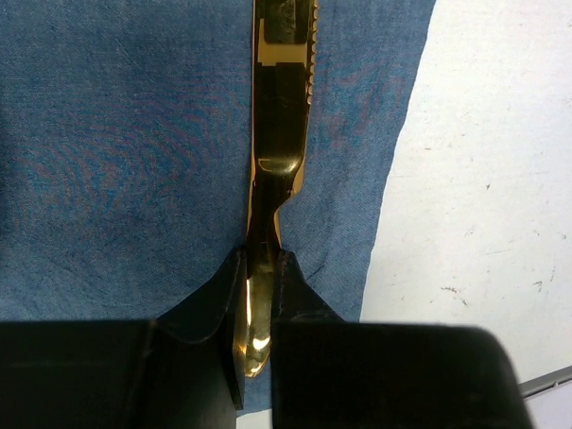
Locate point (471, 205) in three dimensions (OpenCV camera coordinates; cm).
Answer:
(9.3, -0.4, 18.6)

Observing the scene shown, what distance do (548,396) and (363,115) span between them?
1.308 ft

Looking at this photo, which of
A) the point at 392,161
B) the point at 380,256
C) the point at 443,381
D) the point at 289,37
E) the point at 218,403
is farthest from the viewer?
the point at 380,256

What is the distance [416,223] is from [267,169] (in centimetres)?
8.7

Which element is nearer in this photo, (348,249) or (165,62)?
(165,62)

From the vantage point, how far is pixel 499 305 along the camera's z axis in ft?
0.82

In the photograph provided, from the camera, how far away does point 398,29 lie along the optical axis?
0.12m

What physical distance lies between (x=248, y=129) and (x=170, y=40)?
35mm

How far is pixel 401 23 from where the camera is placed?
12.2 cm

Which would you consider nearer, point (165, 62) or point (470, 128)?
point (165, 62)

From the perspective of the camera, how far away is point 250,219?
0.451 ft

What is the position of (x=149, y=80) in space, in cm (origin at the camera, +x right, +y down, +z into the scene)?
(-3.8, -3.8, 10.3)

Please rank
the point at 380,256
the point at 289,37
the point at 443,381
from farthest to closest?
the point at 380,256 → the point at 289,37 → the point at 443,381

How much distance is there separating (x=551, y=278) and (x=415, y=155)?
0.18m

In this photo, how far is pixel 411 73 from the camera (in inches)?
5.25

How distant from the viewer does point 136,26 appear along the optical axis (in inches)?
3.77

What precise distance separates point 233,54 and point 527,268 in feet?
0.76

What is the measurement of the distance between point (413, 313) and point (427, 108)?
12.2 centimetres

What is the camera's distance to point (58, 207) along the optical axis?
0.11 meters

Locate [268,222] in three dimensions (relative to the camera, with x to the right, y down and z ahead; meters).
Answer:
(-0.006, 0.003, 0.137)

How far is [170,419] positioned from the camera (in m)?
0.05

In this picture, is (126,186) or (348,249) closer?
(126,186)

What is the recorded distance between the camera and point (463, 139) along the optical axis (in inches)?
6.39
